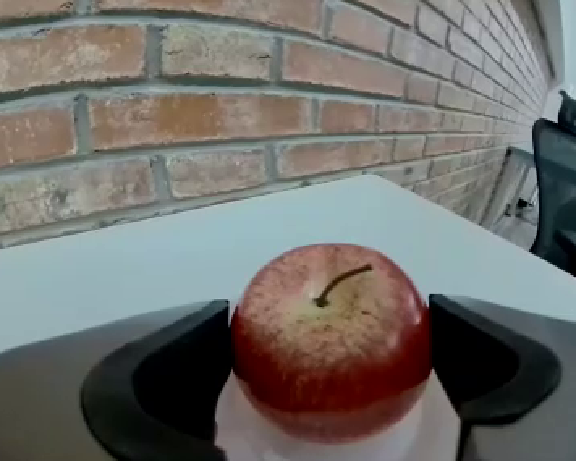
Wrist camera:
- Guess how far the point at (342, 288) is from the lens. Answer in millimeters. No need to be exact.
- The depth is 87 mm.
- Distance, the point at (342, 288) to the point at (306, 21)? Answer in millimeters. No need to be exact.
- Around 269 mm, point to point.
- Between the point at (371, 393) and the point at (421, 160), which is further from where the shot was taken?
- The point at (421, 160) is further away.
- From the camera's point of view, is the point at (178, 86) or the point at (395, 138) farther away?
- The point at (395, 138) is further away.
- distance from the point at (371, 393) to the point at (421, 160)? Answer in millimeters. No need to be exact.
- Roughly 506 mm in a straight line.
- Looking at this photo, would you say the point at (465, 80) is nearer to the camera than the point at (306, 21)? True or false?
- false
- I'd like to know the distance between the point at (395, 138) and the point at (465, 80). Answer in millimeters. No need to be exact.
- About 292 mm, straight-line.
